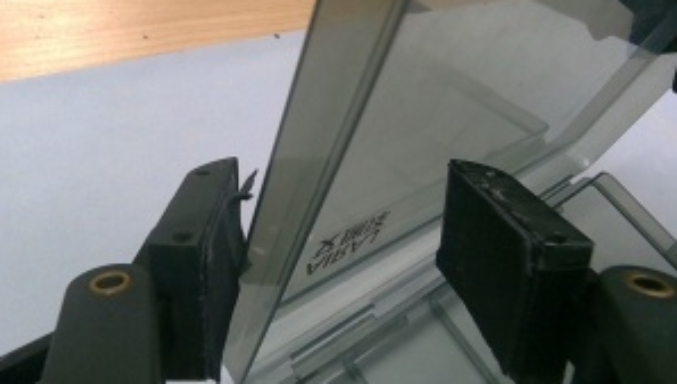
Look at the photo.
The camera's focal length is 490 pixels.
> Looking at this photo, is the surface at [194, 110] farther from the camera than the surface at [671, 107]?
No.
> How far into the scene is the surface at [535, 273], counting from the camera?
7.2cm.
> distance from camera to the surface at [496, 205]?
8.3cm.
